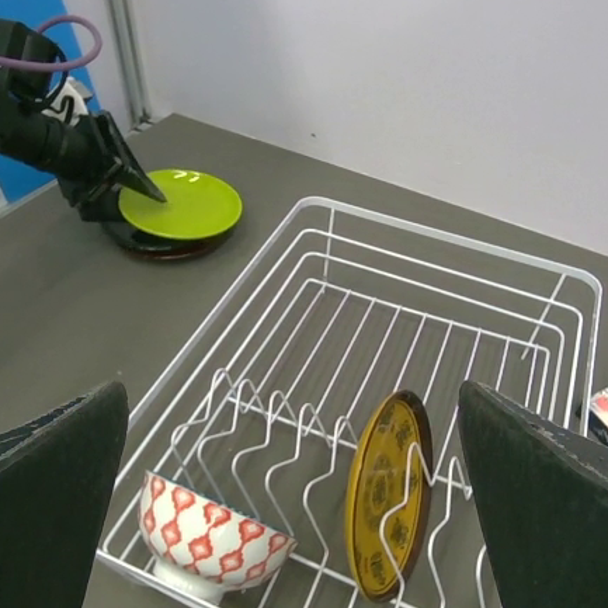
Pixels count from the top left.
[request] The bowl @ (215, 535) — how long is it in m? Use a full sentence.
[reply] Physically, the bowl @ (215, 535) is about 0.09 metres in length.
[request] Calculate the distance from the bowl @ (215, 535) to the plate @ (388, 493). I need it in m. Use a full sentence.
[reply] The plate @ (388, 493) lies at a distance from the bowl @ (215, 535) of about 0.13 metres.
